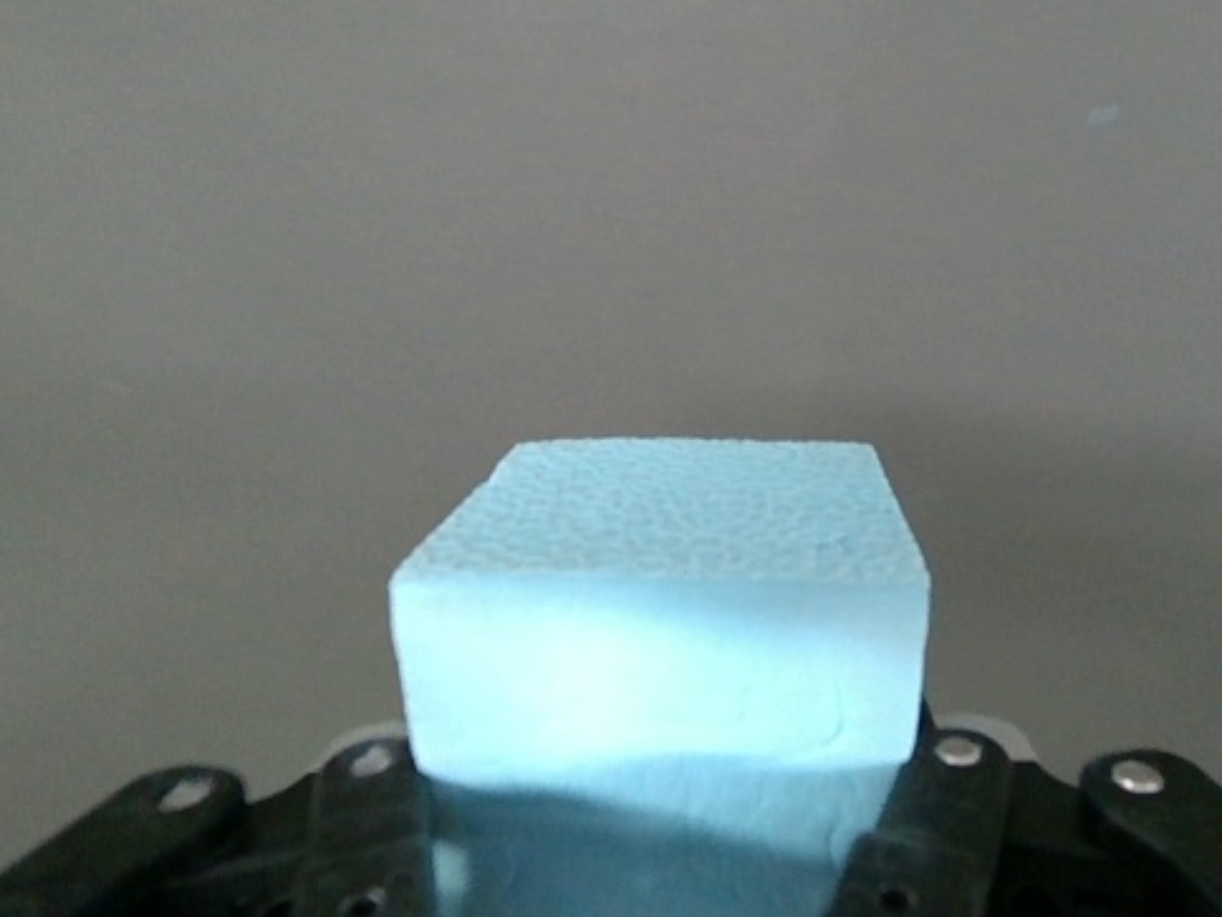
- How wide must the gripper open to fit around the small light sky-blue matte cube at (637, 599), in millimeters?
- around 62 mm
